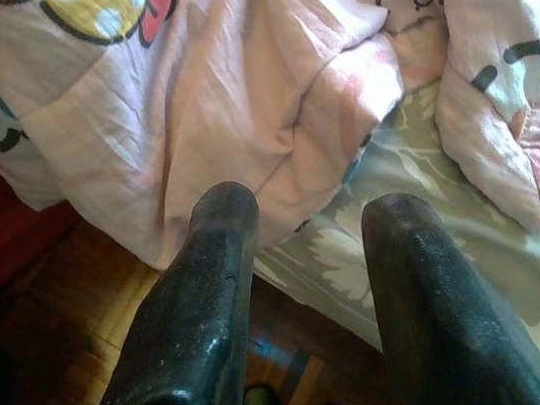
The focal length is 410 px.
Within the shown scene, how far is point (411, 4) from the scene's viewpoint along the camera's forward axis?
275 mm

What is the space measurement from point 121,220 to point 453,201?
9.30 inches

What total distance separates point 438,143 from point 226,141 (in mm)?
148

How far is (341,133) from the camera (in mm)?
236

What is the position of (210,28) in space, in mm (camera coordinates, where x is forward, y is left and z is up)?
(255, 38, 110)

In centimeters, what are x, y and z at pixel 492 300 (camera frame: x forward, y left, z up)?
(6.0, -3.3, -1.5)

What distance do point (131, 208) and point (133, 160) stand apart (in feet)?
0.130

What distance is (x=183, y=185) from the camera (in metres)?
0.284

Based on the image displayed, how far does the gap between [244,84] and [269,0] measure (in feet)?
0.175

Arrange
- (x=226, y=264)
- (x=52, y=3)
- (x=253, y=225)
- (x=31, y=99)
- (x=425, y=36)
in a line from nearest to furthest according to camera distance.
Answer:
(x=226, y=264), (x=253, y=225), (x=52, y=3), (x=31, y=99), (x=425, y=36)

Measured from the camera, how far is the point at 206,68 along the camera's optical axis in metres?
0.256

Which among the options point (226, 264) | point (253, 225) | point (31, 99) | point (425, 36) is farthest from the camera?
point (425, 36)

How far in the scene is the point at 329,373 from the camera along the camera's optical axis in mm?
652

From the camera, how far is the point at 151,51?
24.7 cm

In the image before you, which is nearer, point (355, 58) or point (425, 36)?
point (355, 58)

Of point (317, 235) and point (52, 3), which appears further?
point (317, 235)

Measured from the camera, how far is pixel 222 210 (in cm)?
8.8

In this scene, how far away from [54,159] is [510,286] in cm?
32.1

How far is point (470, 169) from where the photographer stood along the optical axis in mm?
263

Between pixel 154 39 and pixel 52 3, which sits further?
pixel 154 39

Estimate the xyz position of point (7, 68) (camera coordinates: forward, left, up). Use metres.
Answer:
(0.226, 0.147, 0.075)

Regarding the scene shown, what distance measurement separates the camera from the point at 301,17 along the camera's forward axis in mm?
240

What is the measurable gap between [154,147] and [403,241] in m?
0.227
